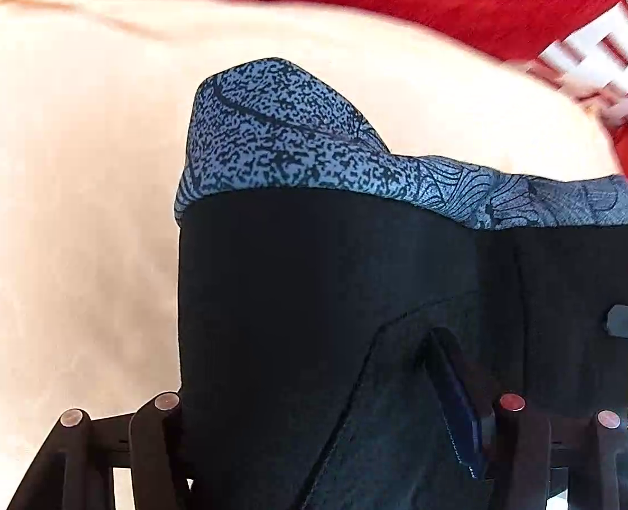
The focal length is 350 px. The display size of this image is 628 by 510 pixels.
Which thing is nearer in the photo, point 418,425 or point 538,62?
point 418,425

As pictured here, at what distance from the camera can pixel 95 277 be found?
17.4cm

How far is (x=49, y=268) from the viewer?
6.42 inches

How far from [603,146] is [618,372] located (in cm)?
45.5

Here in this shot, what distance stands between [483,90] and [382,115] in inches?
5.43

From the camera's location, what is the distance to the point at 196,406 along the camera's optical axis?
0.082 m

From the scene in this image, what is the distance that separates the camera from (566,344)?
0.133 meters

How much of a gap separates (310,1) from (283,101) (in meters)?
0.219

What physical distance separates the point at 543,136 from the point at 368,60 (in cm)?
23.0

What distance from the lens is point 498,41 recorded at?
27.2cm

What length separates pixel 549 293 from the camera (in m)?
0.137

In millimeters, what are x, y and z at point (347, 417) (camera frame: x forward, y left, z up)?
(86, -8, -44)

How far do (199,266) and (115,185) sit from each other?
14.3 centimetres

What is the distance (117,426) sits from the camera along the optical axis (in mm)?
74

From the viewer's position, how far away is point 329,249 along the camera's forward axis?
8.9cm

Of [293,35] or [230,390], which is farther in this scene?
[293,35]

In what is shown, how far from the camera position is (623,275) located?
0.144 m

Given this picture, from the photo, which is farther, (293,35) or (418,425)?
(293,35)

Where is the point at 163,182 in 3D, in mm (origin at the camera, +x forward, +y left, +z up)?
(201, 95, 45)

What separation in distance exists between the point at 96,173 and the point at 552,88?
20.21 inches

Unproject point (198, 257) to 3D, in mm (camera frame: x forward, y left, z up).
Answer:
(91, 32, -1)
